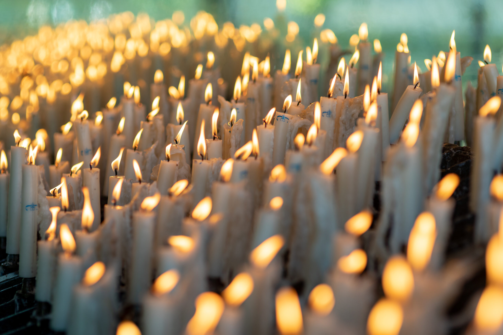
What is the distance between the camera and the leaning candle at (29, 219)? approximately 80.7 centimeters
What is the distance between the camera and the candle flame at (421, 241)? approximately 51.7 centimeters
What is the distance between the camera and the candle at (483, 163)? approximately 64.6 centimeters
What is the distance between the camera and the lit candle at (142, 249)? approximately 66.2 centimeters
